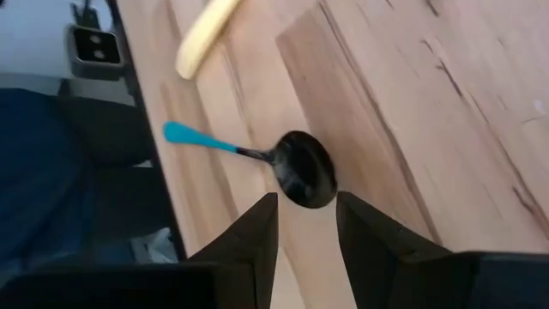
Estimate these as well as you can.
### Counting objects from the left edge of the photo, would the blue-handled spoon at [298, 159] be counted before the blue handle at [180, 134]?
no

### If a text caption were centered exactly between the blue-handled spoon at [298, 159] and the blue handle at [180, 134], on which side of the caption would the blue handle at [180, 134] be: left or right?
left

